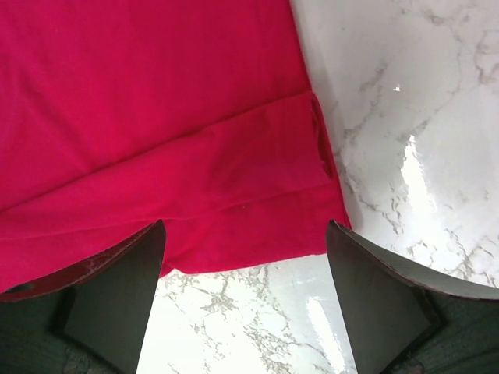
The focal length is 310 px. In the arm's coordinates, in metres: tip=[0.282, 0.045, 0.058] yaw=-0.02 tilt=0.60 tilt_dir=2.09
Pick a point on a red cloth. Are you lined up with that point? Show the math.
Red cloth: pixel (151, 111)
Spot straight below the gripper: (269, 196)
Gap right in the picture ≈ -0.079 m
Gap up in the picture ≈ 0.049 m
Picture right, in the arm's axes = (cos(yaw), sin(yaw)) = (cos(-0.02), sin(-0.02)) = (1.000, -0.020)
Picture up, in the arm's axes = (-sin(yaw), cos(yaw)) = (0.020, 1.000)
Move = gap right · picture right + gap up · picture up = -0.079 · (1.000, -0.020) + 0.049 · (0.020, 1.000) = (-0.078, 0.051) m
New position = tip + move = (0.282, 0.045) + (-0.078, 0.051) = (0.204, 0.096) m
Distance to move = √((-0.078)² + 0.051²) = 0.093 m
Lined up (within 0.02 m)? 0.093 ≥ 0.02, so no
